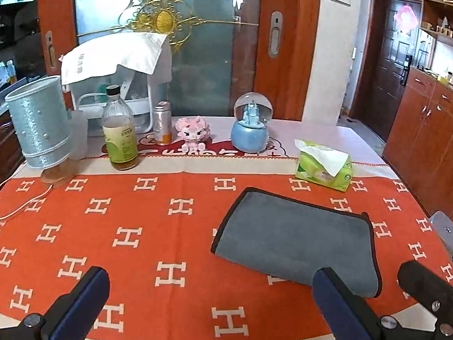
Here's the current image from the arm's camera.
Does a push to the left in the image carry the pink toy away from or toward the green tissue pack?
away from

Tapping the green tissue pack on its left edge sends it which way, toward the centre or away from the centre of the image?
away from the centre

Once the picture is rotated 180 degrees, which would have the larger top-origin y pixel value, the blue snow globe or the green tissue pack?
the blue snow globe

